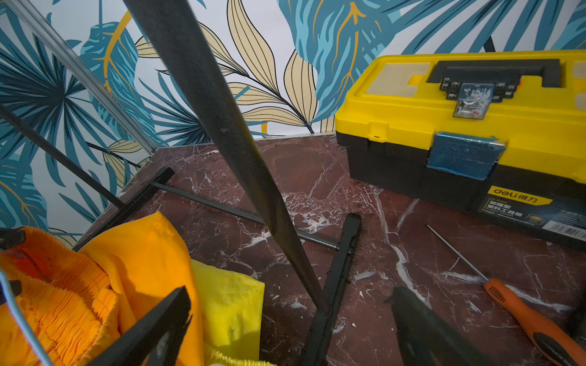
1. The yellow label — left of the gripper or not? Reply YES or NO.
NO.
2. How far away from the fingertips is the toolbox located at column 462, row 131? Answer in cm.
27.7 centimetres away.
3. how far till the fingertips are even with the yellow label
Answer in cm.
Approx. 16.7 centimetres.
